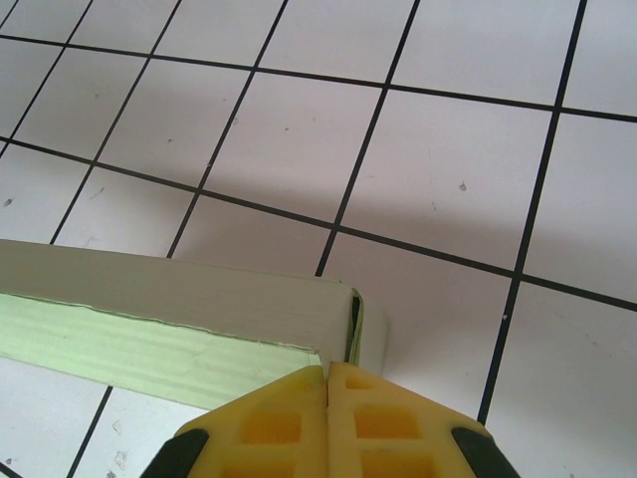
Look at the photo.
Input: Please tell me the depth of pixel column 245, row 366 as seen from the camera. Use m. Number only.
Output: 0.101
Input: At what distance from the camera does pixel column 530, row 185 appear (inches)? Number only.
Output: 8.3
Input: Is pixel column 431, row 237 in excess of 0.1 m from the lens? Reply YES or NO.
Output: YES
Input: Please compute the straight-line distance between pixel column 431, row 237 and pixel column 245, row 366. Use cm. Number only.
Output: 14.4
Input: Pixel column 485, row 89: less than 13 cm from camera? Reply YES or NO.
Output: NO
